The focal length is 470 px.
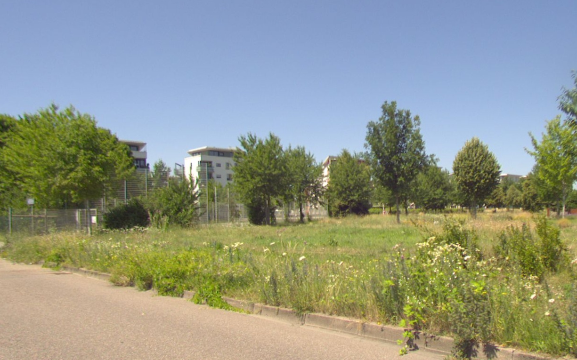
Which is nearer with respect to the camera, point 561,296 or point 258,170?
point 561,296

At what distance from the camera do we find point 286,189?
52.6 m

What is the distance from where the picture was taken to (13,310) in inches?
325

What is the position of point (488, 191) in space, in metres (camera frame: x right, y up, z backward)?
(19.01, -1.00, -42.87)

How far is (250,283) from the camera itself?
27.0 ft

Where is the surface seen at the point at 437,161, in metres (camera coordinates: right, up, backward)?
(11.37, 1.37, -34.86)

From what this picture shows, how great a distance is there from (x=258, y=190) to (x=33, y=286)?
111 ft

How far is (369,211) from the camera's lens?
6786cm

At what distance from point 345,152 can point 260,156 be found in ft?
84.6

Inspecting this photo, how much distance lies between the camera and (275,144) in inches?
1801

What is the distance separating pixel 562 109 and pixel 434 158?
22458mm

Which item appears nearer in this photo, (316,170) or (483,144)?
(483,144)

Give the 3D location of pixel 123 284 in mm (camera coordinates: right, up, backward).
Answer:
(-3743, -2337, -11090)

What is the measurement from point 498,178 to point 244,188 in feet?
79.4

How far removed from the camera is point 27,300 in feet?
31.2

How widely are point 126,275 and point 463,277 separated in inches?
324

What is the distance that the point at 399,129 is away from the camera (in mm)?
35135

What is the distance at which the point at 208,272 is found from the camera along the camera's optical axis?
8.87 meters

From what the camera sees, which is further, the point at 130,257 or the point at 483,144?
the point at 483,144

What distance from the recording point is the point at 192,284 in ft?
30.2

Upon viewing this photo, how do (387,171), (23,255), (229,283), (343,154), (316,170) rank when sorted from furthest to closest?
(343,154) → (316,170) → (387,171) → (23,255) → (229,283)

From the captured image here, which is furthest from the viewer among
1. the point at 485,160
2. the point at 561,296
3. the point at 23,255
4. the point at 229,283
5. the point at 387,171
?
the point at 485,160

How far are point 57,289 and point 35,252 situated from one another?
7.76 m
